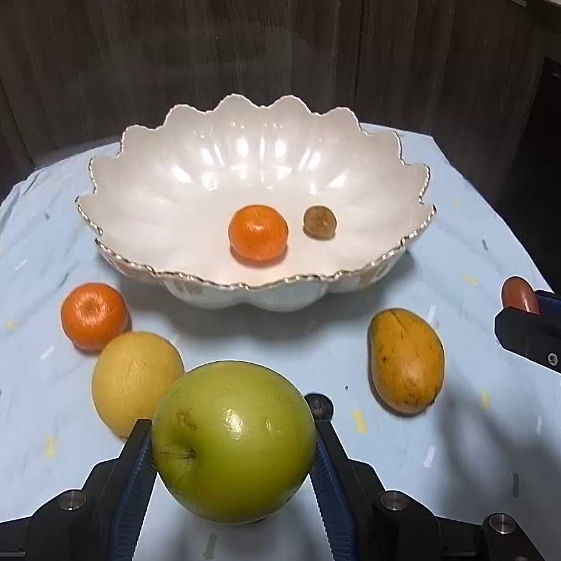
If you edit the photo so the green apple and the small brown round fruit @ (x=320, y=221) trade places, would the green apple then be on the right or left of the small brown round fruit @ (x=320, y=221)?
A: left
B: right

B

If this photo were mirrored top-to-bottom, would the small brown round fruit @ (x=320, y=221) appear on the right or left of the green apple?
A: right
B: left

A

